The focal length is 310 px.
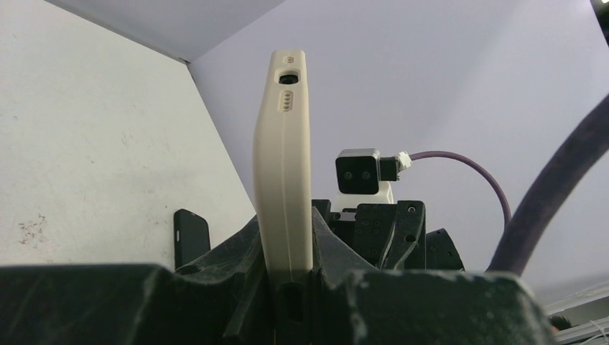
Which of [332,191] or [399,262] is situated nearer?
[399,262]

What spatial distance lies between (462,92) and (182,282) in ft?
2.79

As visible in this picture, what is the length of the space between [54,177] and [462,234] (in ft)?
2.72

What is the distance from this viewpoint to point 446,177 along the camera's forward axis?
0.78 meters

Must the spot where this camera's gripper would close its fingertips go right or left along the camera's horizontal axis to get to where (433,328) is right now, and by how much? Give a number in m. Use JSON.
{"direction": "right", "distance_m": 0.018}

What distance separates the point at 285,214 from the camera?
73 mm

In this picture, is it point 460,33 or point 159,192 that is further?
point 460,33

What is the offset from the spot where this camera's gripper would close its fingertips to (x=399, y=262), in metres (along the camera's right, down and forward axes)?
(0.079, 0.049, 0.087)

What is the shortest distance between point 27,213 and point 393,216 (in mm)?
367

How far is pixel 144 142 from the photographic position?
0.54 meters

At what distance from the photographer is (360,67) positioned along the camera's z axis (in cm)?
79.2

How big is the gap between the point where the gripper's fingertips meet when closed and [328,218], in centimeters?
14.4

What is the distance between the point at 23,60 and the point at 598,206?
115.3cm

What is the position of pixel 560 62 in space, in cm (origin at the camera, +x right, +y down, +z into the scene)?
(60.4, -26.6, 71.9)

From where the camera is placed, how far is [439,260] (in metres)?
0.32

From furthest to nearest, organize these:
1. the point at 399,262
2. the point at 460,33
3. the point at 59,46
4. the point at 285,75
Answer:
1. the point at 460,33
2. the point at 59,46
3. the point at 399,262
4. the point at 285,75

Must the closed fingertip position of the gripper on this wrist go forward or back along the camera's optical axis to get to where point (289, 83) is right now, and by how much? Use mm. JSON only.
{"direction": "back", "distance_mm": 57}

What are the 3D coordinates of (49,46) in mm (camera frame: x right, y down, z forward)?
(-365, -187, 443)

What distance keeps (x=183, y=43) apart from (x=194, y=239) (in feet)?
1.78

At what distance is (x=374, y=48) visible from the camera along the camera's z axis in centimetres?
78.3

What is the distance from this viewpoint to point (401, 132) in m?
0.78

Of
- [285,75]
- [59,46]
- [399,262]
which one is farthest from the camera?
[59,46]

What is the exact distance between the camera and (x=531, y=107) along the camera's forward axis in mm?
733

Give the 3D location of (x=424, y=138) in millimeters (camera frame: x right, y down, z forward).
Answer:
(304, -95, 773)

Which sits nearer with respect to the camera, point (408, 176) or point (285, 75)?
point (285, 75)

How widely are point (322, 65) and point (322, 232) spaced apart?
769mm

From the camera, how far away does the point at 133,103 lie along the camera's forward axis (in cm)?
55.5
